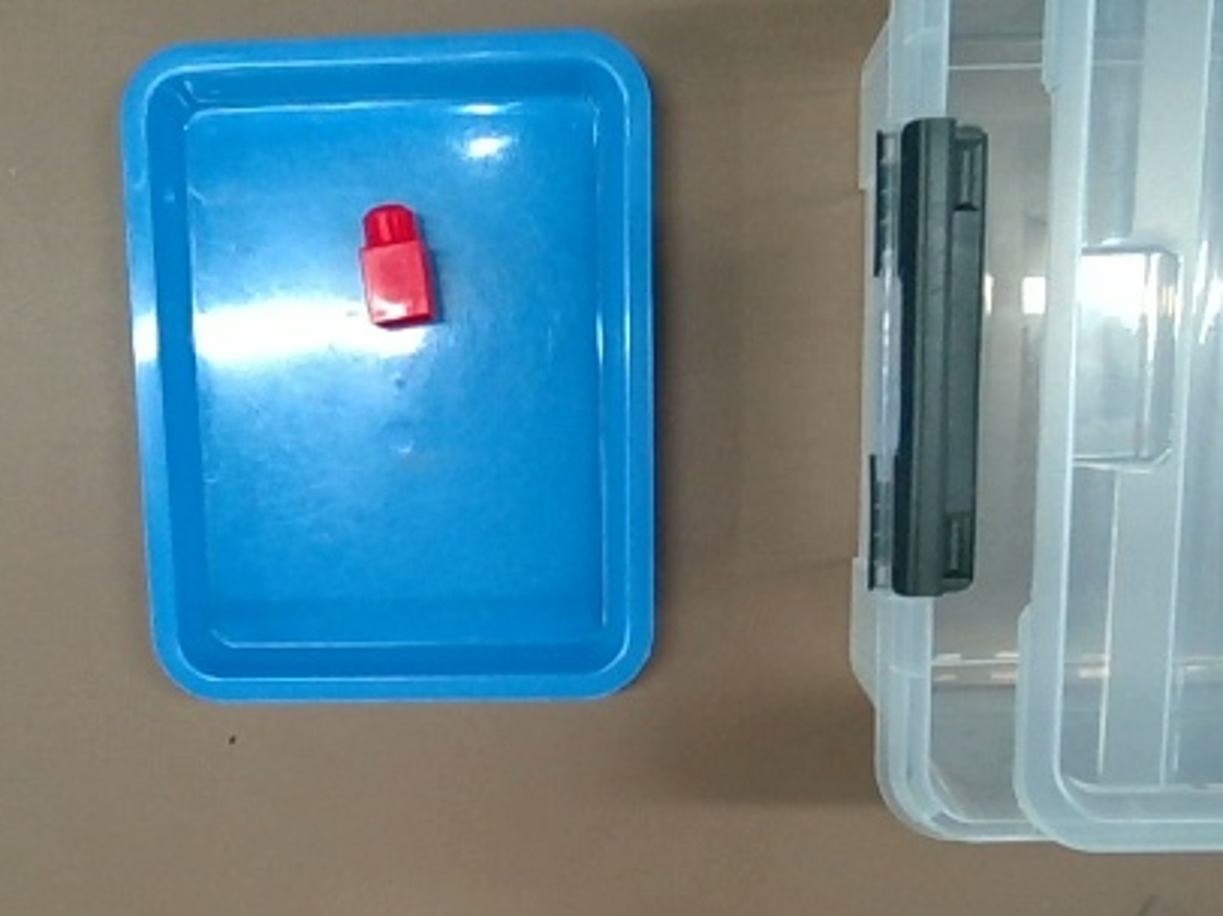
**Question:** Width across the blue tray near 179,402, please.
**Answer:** 264 millimeters.

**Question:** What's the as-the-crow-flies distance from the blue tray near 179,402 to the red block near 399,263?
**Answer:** 137 millimeters.

